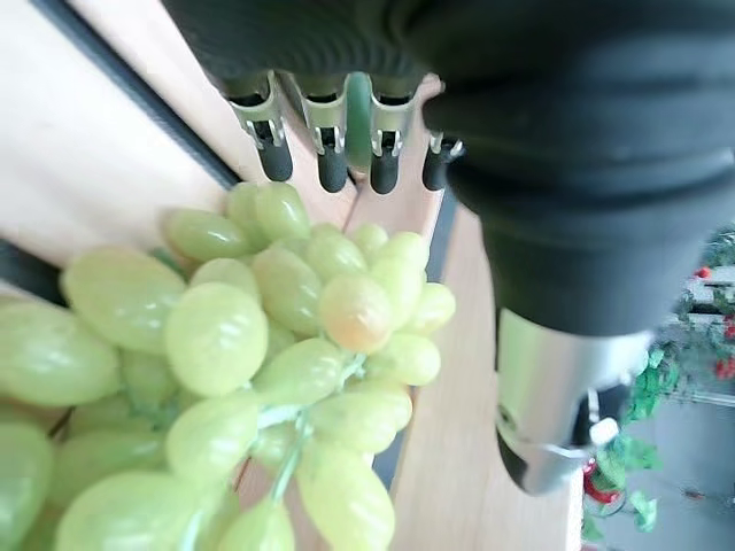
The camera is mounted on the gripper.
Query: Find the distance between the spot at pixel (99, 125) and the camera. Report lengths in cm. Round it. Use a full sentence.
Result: The spot at pixel (99, 125) has a depth from the camera of 12 cm.
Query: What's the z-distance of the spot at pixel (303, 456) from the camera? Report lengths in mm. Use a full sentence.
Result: In camera coordinates, the spot at pixel (303, 456) has a depth of 132 mm.
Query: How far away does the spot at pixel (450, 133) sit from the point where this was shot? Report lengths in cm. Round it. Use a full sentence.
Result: The spot at pixel (450, 133) appears at a camera distance of 6 cm.
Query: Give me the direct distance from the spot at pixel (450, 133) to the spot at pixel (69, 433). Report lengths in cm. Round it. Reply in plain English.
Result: Straight-line distance, the spot at pixel (450, 133) to the spot at pixel (69, 433): 13 cm.
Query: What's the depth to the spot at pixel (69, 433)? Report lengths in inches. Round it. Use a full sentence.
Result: The spot at pixel (69, 433) has a depth from the camera of 4 in.
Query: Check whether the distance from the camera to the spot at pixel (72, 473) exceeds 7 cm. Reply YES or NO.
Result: YES
